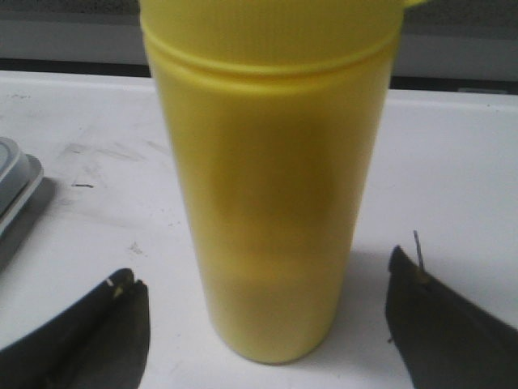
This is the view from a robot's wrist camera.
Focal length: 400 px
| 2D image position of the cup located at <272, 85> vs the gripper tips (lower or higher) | higher |
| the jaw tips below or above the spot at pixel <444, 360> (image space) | above |
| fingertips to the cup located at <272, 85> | 6.2 cm |
